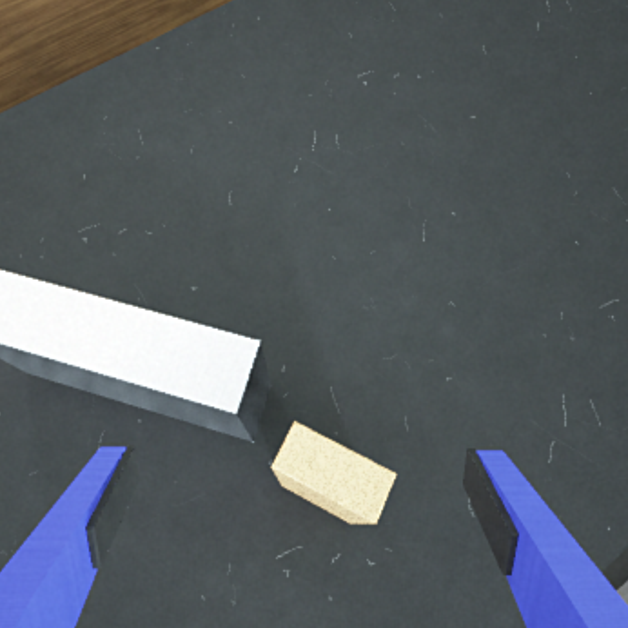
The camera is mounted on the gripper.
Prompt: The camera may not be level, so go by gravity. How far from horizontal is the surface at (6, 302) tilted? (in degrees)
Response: Approx. 0°.

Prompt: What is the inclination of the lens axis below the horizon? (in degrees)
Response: Approx. 68°.

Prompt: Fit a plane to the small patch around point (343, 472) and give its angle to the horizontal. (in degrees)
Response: Approx. 0°.

